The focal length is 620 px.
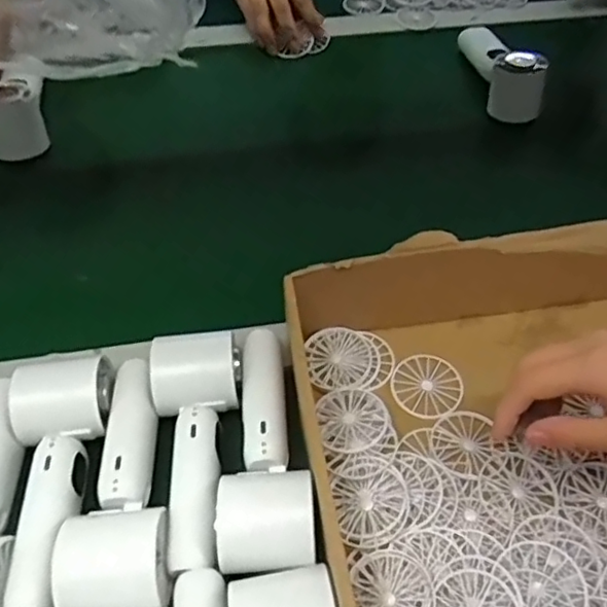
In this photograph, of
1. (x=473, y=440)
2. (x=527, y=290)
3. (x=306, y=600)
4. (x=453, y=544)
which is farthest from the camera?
(x=527, y=290)

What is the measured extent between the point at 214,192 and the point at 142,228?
0.281 ft

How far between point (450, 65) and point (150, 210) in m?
0.366

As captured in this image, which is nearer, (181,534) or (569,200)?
(181,534)

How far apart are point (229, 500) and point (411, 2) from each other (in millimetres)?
672

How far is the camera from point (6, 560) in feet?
1.152

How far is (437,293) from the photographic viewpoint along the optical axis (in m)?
0.460

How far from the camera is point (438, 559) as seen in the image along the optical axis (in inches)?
14.26

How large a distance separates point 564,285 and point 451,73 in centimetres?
31.5

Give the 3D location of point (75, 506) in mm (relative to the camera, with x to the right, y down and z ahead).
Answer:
(-135, 121, 380)

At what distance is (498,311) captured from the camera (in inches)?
18.94

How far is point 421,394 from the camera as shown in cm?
44.0

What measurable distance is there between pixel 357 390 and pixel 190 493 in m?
0.133

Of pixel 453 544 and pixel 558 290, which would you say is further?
pixel 558 290

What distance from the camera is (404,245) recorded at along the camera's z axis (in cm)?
42.1

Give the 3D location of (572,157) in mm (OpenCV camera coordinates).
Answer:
(298, -161, 671)

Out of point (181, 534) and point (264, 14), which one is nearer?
point (181, 534)

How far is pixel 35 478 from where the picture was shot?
375mm

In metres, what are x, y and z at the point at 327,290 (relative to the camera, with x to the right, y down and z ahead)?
(0.018, -0.009, 0.431)

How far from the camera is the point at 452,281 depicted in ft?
1.484

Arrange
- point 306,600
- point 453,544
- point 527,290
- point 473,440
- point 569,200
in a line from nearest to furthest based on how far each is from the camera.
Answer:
point 306,600
point 453,544
point 473,440
point 527,290
point 569,200

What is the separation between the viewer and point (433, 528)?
1.222ft

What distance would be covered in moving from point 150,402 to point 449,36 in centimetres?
57.3
